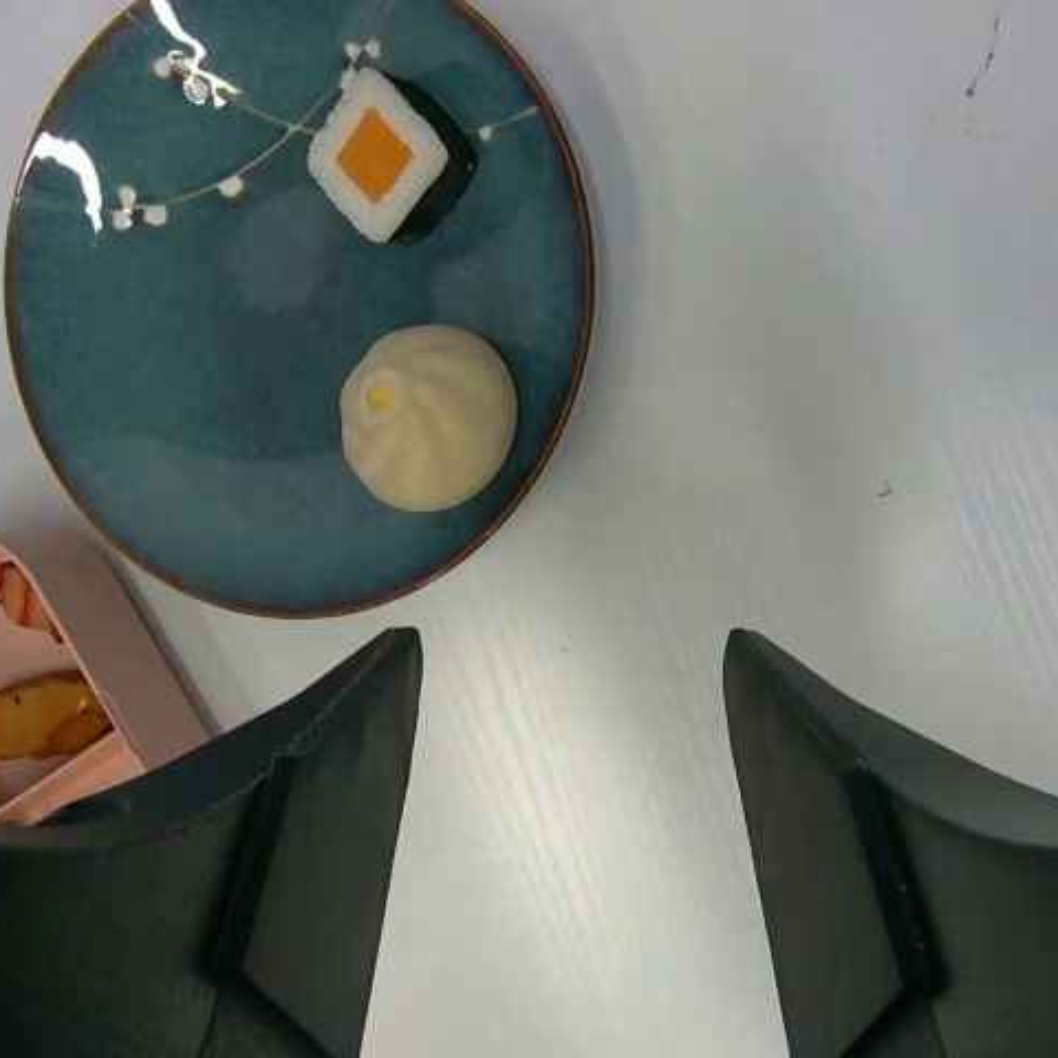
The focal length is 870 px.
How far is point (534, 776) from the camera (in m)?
0.308
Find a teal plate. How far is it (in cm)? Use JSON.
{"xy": [186, 336], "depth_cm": 31.2}
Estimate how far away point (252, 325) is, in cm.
30.7
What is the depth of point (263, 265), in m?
0.304
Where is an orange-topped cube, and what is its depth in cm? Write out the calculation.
Pixel: (373, 155)
Edge pixels: (350, 178), (396, 132)
Size in the image = √((396 - 350)² + (178 - 132)²) = 65 px
True size ≈ 2.0 cm
Depth = focal length × true size / size in the image = 870 × 2.0 / 65 = 26.8 cm
